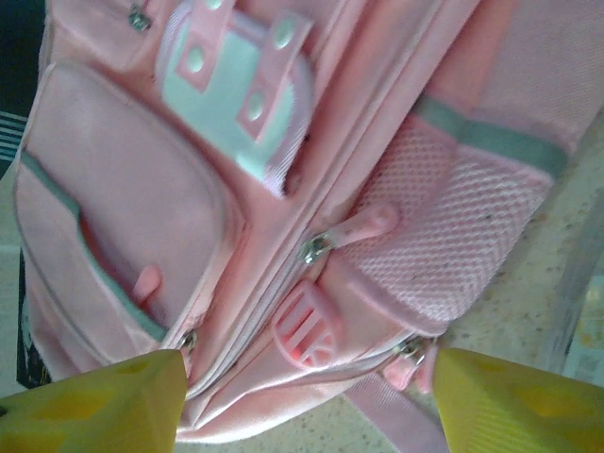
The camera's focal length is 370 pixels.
**How far forward is the zipper seen at column 376, row 221, measured from the fingertips along where the gripper points? Measure in cm. Number only.**
7.6

**Robot self-check: advance 8 cm in gripper direction; still short of the bag seen at column 250, row 208? Answer yes or no.**
yes

**For the next grasp on the bag seen at column 250, row 208, shift left or shift right?**
left

**Which way, and how far, should the hand shift sideways to be centered on the zipper seen at column 376, row 221? Measure in cm. Number only. Use signs: + is left.**
-2.9

